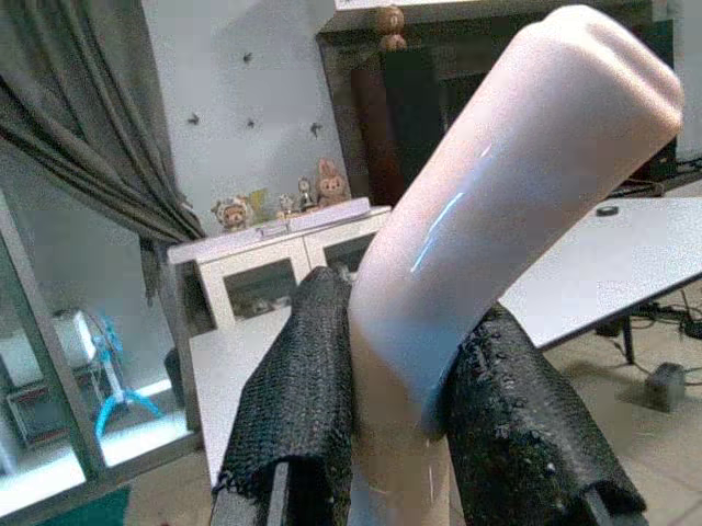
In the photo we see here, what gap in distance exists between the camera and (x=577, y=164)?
0.198ft

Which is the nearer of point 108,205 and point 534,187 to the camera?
point 534,187

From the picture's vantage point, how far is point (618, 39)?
0.060m

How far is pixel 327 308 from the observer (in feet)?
0.244

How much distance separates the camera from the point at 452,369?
0.234 feet

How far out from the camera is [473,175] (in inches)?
2.46

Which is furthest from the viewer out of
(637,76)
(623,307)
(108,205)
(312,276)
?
(108,205)

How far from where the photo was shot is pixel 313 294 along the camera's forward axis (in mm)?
79

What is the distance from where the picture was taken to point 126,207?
54.68 inches

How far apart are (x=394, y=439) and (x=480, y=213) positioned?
4.2 cm

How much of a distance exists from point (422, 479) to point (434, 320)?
0.120 feet

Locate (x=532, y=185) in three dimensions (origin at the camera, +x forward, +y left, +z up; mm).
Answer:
(61, -25, 10)

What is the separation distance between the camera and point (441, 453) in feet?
0.268

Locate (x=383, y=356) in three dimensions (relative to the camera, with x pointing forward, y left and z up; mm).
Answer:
(70, -5, -16)

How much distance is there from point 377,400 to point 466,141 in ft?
0.142

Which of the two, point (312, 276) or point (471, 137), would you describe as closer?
point (471, 137)

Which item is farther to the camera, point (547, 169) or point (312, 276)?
point (312, 276)

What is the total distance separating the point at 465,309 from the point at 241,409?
0.036m

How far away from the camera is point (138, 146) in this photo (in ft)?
4.577

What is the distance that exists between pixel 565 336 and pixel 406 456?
2.465 ft

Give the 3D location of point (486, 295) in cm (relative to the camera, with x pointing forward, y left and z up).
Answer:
(6.8, -2.1, -0.6)

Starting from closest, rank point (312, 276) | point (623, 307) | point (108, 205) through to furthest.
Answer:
1. point (312, 276)
2. point (623, 307)
3. point (108, 205)

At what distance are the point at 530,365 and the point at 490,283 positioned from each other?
0.52 inches
